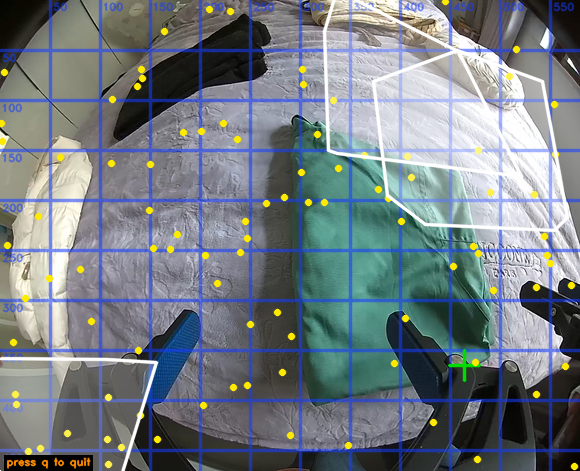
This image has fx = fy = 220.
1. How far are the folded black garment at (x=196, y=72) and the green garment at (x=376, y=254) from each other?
approximately 507 mm
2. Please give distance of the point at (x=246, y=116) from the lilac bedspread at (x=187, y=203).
approximately 181 mm
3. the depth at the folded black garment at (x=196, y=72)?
approximately 348 mm
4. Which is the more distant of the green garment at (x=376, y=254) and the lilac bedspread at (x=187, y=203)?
the lilac bedspread
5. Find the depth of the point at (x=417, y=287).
approximately 206 mm
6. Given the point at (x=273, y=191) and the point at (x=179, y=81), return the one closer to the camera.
the point at (x=273, y=191)
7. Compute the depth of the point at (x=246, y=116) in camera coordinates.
approximately 336 mm
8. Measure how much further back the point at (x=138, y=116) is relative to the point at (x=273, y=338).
approximately 127 mm
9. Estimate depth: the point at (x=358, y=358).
approximately 185 mm
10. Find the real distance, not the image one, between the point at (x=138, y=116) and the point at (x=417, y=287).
approximately 618 mm
